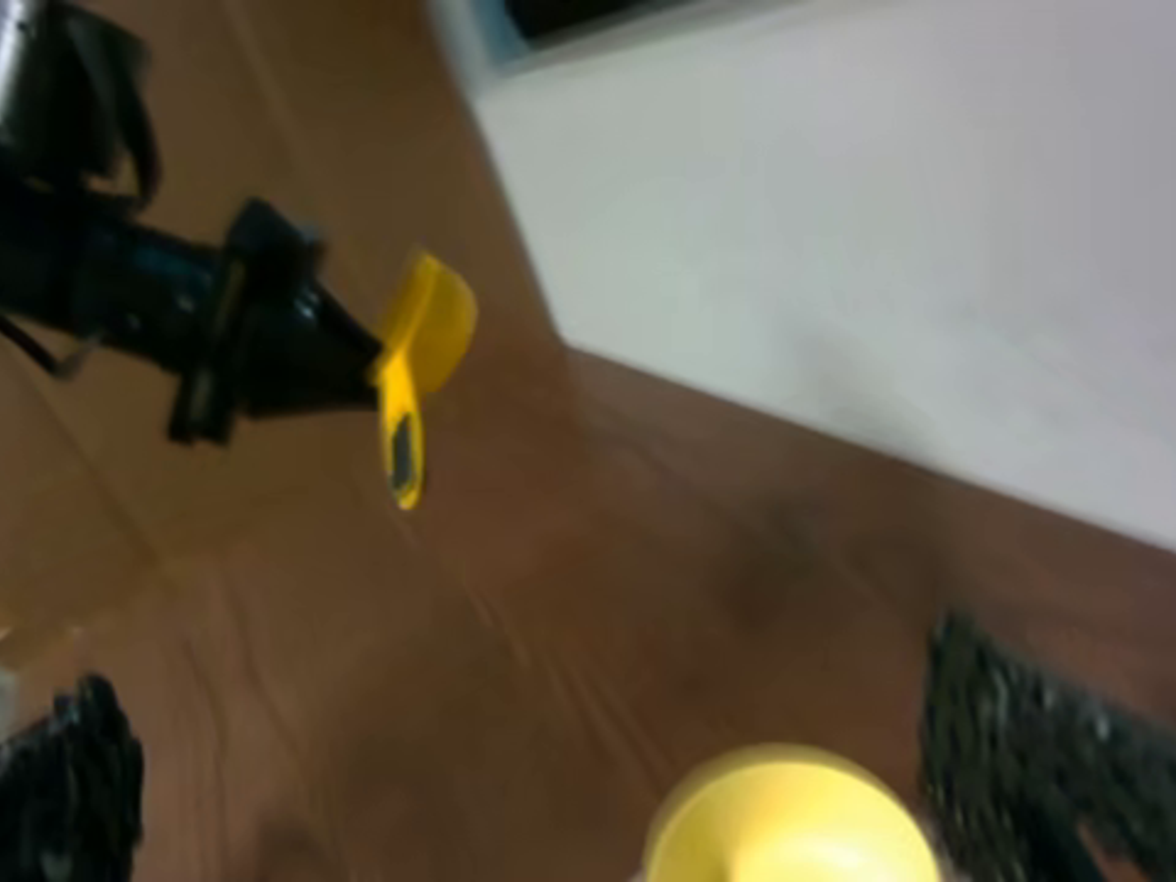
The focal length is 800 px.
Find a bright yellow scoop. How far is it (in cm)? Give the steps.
Position in the image: (432, 322)
Opposite edges: (372, 368), (437, 389)
Size in pixels = √((437 - 372)² + (389 - 368)²) = 68 px
Actual size ≈ 3.0 cm
Distance = focal length · actual size / size in pixels = 800 · 3.0 / 68 = 35.3 cm
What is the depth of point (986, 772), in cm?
7.4
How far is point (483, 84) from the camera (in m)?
0.946
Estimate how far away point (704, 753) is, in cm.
48.8
